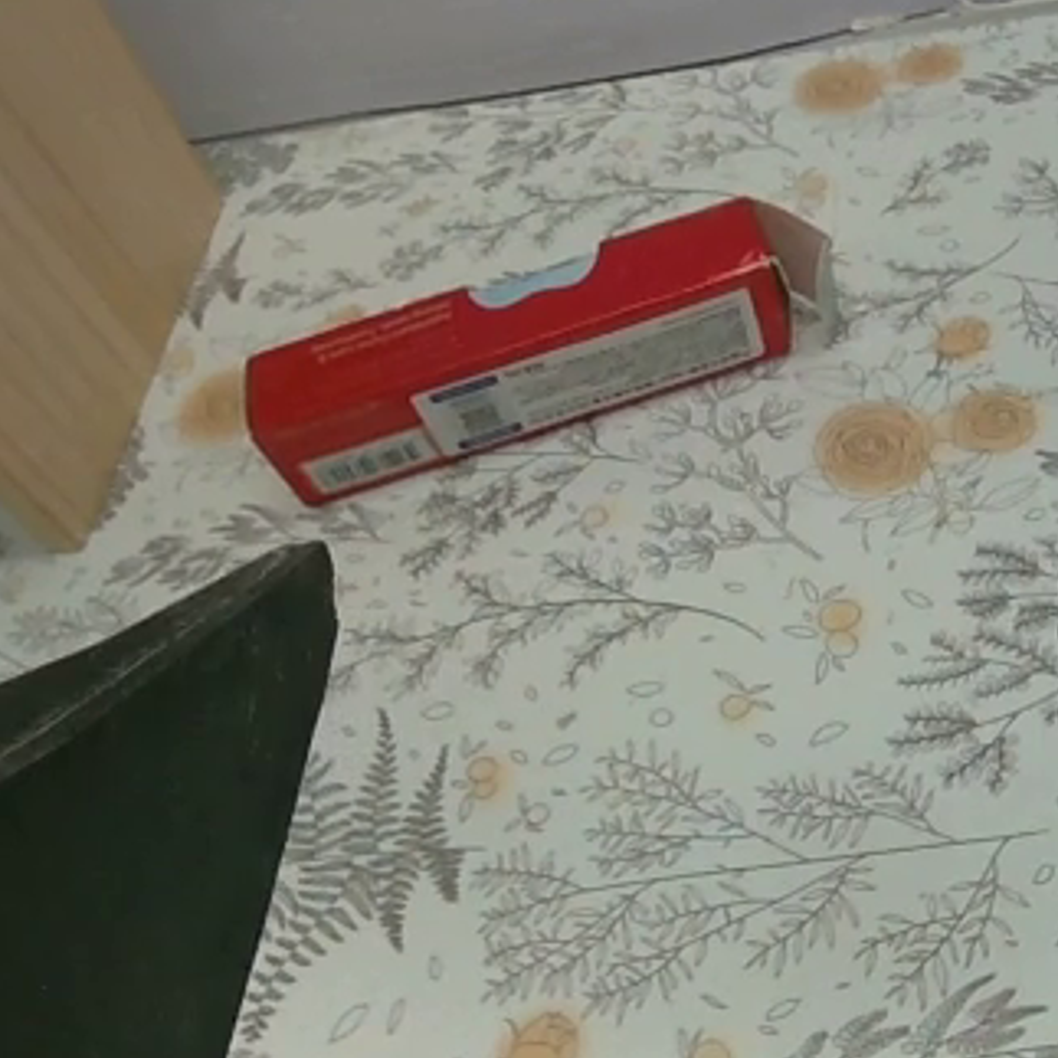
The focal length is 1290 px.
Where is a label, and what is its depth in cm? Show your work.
Pixel: (709, 339)
Endpoints: (429, 429), (756, 321)
Span in the image = √((756 - 429)² + (429 - 321)²) = 344 px
Physical span ≈ 12.0 cm
Distance from the camera = focal length · physical span / span in the image = 1290 · 12.0 / 344 = 45.0 cm
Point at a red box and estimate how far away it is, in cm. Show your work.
Pixel: (381, 397)
Endpoints: (256, 438), (827, 254)
Span in the image = √((827 - 256)² + (438 - 254)²) = 600 px
Physical span ≈ 20.3 cm
Distance from the camera = focal length · physical span / span in the image = 1290 · 20.3 / 600 = 43.6 cm
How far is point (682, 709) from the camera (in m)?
0.38
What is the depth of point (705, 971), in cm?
33.3
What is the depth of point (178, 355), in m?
0.54
